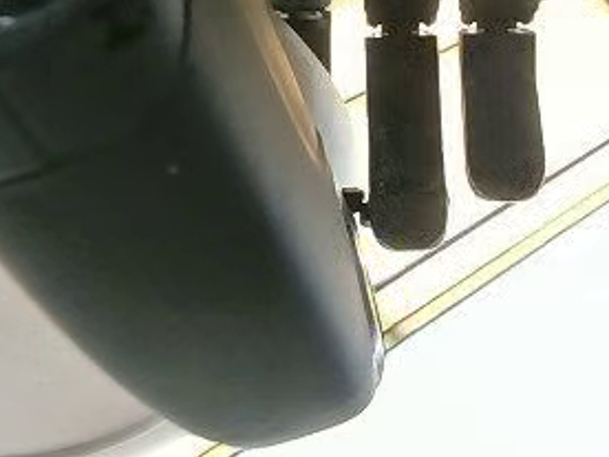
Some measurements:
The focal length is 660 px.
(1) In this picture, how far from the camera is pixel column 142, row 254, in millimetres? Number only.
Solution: 74
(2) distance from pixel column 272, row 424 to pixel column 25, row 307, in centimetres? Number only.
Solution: 8.7
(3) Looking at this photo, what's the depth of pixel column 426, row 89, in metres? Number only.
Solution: 0.137
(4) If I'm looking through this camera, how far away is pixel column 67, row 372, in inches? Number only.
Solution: 7.0
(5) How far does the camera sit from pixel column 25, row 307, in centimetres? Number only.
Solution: 16.6
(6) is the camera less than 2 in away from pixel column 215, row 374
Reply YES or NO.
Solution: NO
